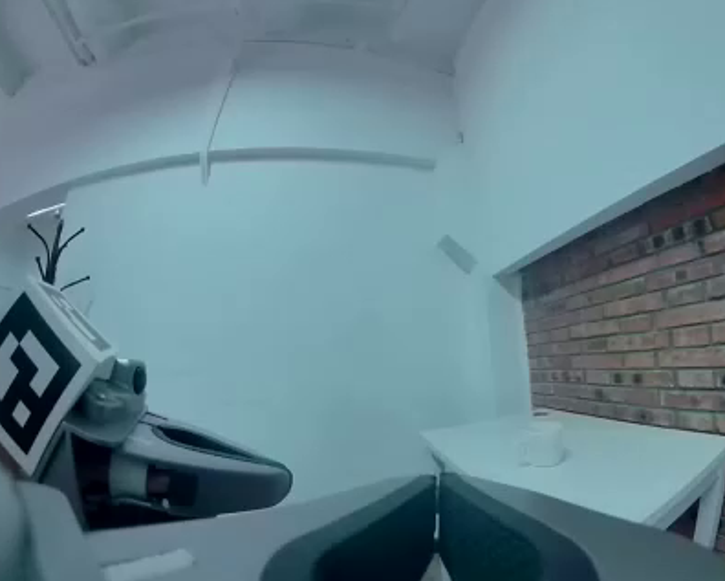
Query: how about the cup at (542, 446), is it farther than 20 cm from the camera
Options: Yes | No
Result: Yes
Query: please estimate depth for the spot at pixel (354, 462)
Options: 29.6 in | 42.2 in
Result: 42.2 in
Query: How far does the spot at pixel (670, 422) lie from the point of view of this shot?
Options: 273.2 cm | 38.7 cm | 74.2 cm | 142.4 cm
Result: 38.7 cm
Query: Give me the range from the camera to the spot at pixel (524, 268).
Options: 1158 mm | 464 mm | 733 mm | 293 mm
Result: 1158 mm
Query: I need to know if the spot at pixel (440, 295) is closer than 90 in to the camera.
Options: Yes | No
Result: Yes
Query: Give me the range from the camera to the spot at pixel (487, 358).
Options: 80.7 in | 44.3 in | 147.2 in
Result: 44.3 in
